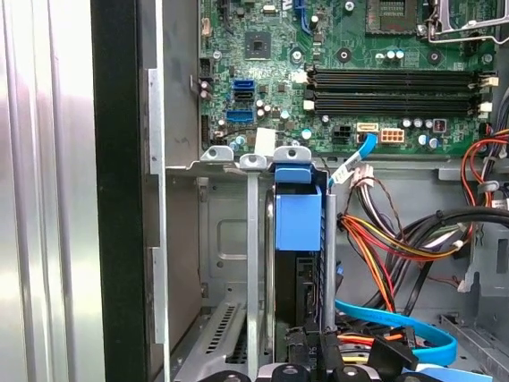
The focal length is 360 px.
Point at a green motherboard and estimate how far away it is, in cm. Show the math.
Pixel: (267, 46)
Opposite edges: (199, 77), (478, 77)
Size in pixels = 478 - 199 = 279 px
Real size ≈ 22.7 cm
Distance = focal length * real size / size in pixels = 360 * 22.7 / 279 = 29.3 cm
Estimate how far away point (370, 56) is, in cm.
29.4
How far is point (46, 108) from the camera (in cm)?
31.8
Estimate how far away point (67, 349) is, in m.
0.339
